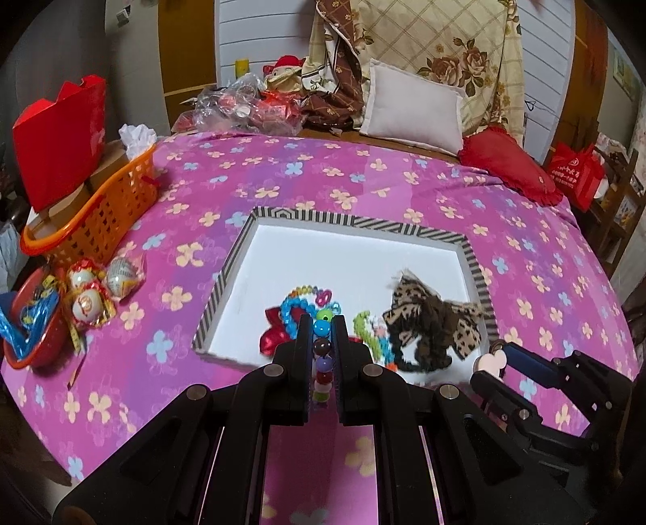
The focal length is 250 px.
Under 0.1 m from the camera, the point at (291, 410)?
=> yes
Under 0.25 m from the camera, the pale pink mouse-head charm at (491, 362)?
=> yes
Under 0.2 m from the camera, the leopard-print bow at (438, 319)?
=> no
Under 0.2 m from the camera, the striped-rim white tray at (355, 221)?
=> no
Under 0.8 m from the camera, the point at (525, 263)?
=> yes
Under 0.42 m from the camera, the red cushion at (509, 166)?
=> no
